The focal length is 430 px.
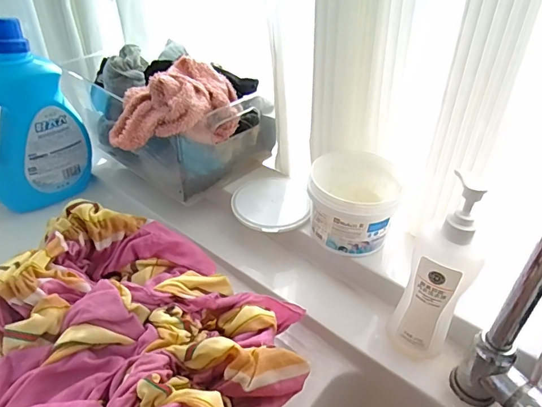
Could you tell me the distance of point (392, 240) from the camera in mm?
615

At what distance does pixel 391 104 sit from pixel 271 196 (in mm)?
237

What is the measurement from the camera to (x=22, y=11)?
0.696 m

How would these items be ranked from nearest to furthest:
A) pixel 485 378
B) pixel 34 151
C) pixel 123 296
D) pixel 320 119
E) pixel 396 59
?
pixel 123 296, pixel 485 378, pixel 396 59, pixel 320 119, pixel 34 151

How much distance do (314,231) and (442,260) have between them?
0.197m

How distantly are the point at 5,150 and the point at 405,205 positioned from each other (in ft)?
2.070

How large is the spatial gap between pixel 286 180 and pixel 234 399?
1.352 feet

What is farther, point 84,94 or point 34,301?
point 84,94

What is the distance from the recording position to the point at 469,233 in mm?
404

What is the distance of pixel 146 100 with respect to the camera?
1.875 ft

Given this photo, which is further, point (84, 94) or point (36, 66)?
point (84, 94)

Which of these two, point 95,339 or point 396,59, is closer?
point 95,339

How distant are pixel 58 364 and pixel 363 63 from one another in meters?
0.459

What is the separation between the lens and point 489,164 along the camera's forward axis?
47.4cm

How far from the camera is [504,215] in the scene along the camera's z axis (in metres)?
0.480

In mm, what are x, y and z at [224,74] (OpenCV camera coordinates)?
(-72, -200, 662)

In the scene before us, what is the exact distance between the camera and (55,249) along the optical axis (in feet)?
1.525

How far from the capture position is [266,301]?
1.552 ft

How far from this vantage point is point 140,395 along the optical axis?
307 millimetres

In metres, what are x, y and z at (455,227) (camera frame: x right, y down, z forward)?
(0.175, 0.022, 0.405)

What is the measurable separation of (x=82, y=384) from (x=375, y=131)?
1.473ft

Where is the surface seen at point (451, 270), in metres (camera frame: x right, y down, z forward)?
(0.177, 0.066, 0.419)

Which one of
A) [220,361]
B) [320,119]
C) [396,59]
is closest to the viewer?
[220,361]
